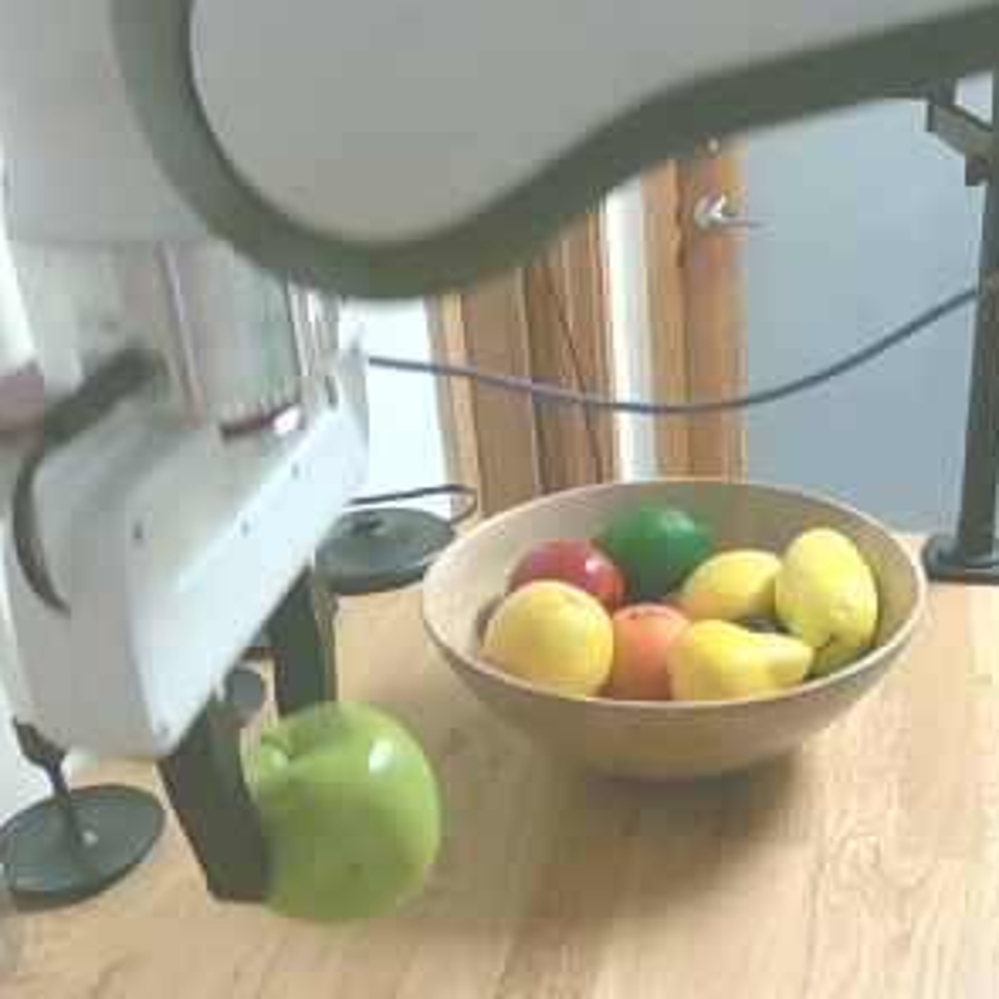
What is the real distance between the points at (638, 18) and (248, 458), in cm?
20.8
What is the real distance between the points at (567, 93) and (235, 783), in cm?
25.4
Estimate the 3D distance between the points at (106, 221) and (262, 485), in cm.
9.7
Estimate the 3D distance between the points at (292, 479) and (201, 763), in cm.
9.7
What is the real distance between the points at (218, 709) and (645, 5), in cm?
24.7
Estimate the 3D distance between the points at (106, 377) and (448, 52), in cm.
15.4
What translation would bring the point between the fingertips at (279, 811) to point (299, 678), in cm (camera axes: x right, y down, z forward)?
0.6, -4.9, 0.6
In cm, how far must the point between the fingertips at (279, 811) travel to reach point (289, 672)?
5.1
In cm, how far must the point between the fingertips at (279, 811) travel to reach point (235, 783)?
6.8
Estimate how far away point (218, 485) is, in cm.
39.1
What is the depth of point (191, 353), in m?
0.36
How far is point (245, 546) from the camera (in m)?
0.41
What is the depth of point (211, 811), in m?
0.44
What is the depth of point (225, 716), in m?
0.41
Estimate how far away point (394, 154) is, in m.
0.25
